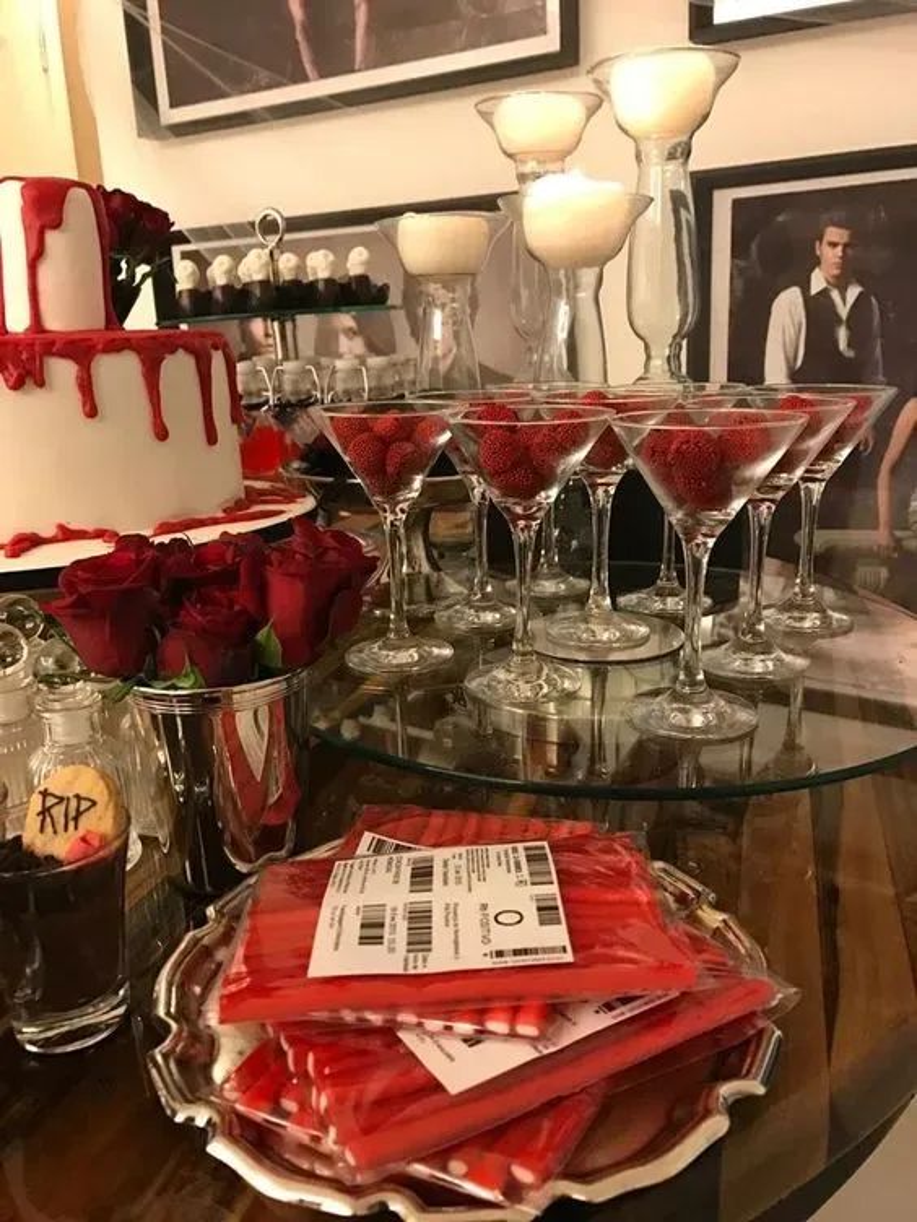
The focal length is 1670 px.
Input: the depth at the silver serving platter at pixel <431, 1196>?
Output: 0.731 m
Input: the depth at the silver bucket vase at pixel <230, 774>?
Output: 0.963 m
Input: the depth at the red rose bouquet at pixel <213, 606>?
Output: 0.918 m
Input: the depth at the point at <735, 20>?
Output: 1.427 m
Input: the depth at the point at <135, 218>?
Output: 1.363 m
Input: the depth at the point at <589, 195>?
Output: 1.270 m
